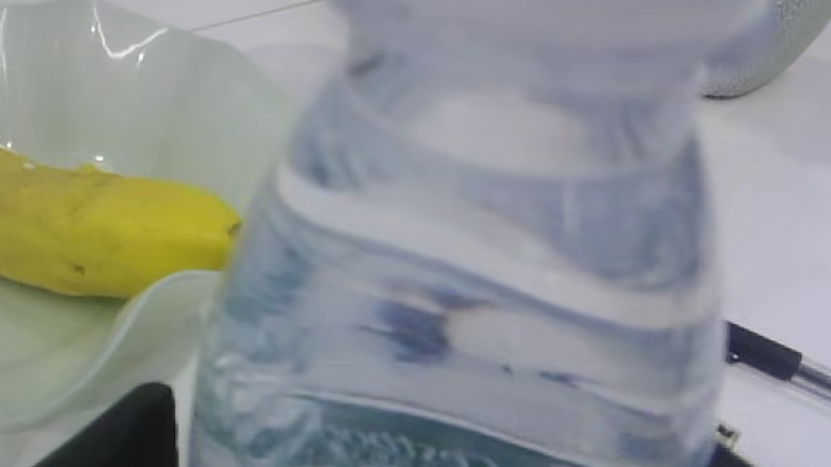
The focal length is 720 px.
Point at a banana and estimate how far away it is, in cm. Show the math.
Pixel: (87, 230)
Endpoints: (25, 283), (65, 169)
Apparent span = √((65 − 25)² + (283 − 169)²) = 121 px
Real span ≈ 3.9 cm
Distance = focal length × real span / apparent span = 720 × 3.9 / 121 = 23.2 cm
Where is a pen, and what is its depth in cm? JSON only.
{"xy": [756, 351], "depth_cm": 24.6}
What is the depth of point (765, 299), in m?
0.28
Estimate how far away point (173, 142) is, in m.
0.29
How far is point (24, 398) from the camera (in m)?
0.21
